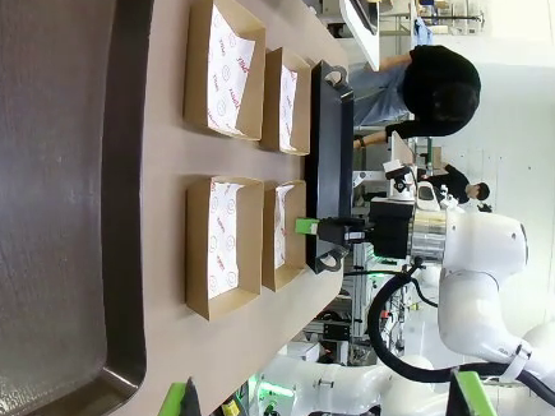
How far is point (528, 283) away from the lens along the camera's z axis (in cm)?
420.1

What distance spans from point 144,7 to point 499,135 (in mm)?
4392

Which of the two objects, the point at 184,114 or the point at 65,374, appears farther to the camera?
the point at 184,114

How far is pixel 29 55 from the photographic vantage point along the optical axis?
0.259m

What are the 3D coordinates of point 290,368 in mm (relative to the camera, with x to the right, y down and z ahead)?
(26, 373, 1034)

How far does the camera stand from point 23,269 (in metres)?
0.265

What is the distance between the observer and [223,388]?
1.760 ft

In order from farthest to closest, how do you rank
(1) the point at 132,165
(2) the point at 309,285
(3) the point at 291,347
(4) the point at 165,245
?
(3) the point at 291,347 > (2) the point at 309,285 > (4) the point at 165,245 > (1) the point at 132,165

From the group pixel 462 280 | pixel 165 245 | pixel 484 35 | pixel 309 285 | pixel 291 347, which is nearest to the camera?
pixel 165 245

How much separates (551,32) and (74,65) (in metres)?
4.234

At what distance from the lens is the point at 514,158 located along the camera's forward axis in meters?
4.071

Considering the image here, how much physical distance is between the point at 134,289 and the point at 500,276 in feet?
1.703

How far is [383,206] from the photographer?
2.143ft

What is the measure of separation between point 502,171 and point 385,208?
404.0 cm

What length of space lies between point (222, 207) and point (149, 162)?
14.4 cm

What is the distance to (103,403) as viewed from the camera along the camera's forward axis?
0.307 metres

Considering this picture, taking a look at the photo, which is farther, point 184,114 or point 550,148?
point 550,148

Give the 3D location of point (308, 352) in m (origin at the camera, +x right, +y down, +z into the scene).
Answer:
(0.163, 0.808, 2.491)

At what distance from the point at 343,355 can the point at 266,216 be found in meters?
2.574

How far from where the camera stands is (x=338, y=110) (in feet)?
3.255

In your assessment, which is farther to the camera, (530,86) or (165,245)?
(530,86)

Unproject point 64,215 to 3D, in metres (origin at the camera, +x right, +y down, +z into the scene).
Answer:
(-0.149, 0.003, 0.300)

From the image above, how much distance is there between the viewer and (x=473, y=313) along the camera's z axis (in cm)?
59.2
